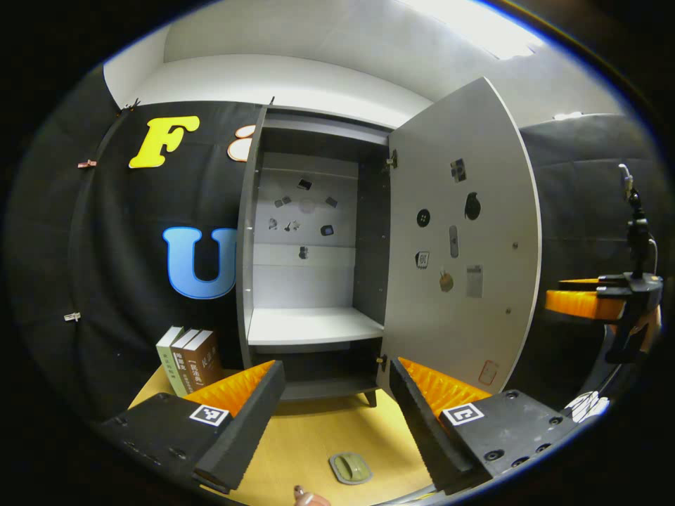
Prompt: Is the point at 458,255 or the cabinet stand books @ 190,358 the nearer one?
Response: The point at 458,255

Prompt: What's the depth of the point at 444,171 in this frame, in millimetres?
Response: 366 millimetres

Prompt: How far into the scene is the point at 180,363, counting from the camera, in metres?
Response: 0.427 metres

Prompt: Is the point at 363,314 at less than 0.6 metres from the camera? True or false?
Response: False

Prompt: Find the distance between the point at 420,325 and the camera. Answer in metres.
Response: 0.417 metres

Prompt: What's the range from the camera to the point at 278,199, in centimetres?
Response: 74.7 centimetres

